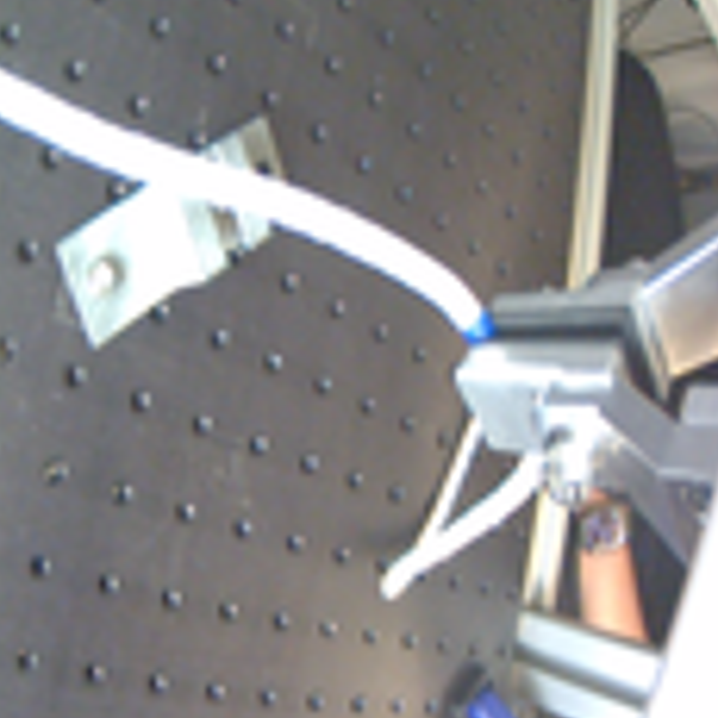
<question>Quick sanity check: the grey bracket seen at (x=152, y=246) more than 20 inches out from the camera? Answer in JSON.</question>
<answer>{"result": false}</answer>
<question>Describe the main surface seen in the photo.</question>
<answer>It is a dark board or tabletop covered with a regular grid of small holes.</answer>
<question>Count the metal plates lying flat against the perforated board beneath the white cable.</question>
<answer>One plate</answer>
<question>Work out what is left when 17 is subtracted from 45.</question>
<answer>Subtracting 17 from 45 leaves 28.</answer>
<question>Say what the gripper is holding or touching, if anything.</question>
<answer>The gripper appears to be holding the end of a white cable, next to a blue band.</answer>
